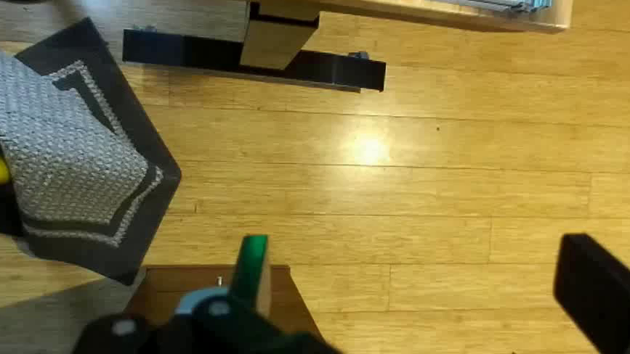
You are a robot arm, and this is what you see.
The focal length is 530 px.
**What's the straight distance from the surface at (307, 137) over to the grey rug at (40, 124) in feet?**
2.1

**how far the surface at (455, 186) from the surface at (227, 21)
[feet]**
2.5

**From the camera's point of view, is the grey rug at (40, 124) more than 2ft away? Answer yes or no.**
Yes.

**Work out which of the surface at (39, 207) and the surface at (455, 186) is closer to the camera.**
surface at (39, 207)

